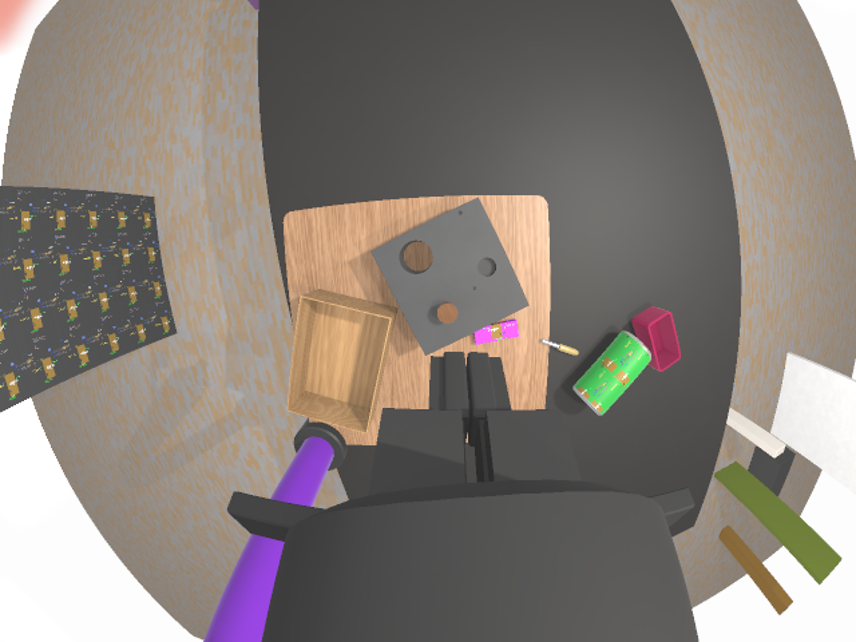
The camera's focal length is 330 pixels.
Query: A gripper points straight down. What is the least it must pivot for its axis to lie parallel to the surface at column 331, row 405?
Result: Roughly 1 degree
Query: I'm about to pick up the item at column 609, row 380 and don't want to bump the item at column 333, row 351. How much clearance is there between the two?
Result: Roughly 283 mm
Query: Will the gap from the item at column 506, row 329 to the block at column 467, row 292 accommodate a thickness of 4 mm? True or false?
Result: True
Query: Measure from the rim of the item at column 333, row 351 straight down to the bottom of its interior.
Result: Roughly 71 mm
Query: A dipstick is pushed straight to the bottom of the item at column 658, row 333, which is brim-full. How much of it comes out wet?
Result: Roughly 44 mm
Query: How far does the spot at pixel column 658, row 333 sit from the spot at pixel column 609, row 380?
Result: Roughly 149 mm
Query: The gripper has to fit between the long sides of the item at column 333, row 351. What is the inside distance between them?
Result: Roughly 116 mm
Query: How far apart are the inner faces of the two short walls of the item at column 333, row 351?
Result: Roughly 163 mm
